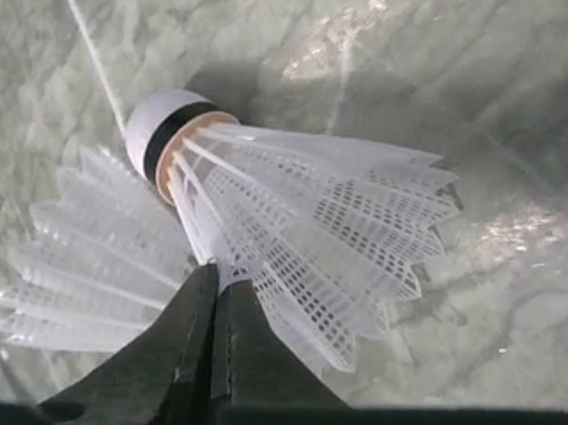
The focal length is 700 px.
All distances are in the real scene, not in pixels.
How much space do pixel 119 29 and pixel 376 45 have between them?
7.8 cm

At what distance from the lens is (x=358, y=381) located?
0.20 metres

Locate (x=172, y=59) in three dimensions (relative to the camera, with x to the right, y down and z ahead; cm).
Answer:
(-3.0, -4.1, 18.6)

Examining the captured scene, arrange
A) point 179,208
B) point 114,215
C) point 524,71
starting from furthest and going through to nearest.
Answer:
point 114,215 > point 179,208 > point 524,71

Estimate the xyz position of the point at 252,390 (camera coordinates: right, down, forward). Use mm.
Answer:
(-4, 21, 82)

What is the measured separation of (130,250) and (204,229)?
38 mm

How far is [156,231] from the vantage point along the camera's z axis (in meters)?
0.18

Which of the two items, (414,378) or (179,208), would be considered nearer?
(179,208)

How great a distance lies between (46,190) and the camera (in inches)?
9.59

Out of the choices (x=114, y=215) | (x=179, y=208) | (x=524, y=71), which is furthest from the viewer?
(x=114, y=215)

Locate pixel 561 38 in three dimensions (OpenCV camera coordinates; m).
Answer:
(0.052, -0.033, 0.132)

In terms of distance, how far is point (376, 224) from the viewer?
0.15m

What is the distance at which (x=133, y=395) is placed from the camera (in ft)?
0.26

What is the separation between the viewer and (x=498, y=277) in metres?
0.16

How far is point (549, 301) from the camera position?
0.520 ft

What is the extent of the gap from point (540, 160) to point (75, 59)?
0.445 ft

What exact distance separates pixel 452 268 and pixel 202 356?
8.9cm

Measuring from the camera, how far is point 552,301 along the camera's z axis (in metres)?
0.16

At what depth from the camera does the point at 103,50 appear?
7.82 inches

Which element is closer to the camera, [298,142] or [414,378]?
[298,142]

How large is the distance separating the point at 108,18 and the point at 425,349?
12.5cm

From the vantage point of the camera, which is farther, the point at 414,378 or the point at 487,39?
the point at 414,378

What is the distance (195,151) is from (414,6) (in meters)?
0.06
